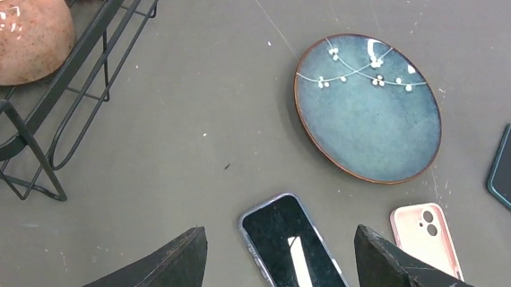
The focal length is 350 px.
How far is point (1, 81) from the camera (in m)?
0.301
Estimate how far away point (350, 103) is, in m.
0.450
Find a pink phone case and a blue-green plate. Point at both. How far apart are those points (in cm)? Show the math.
Pink phone case: pixel (420, 230), depth ≈ 43.8 cm
Blue-green plate: pixel (368, 111), depth ≈ 45.6 cm
Difference in the image plane ≈ 16.5 cm
Depth difference = 45.6 − 43.8 = 1.8 cm
Distance = √(difference in the image plane² + depth difference²) = √(16.5² + 1.8²) = 16.6 cm
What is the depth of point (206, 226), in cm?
35.7
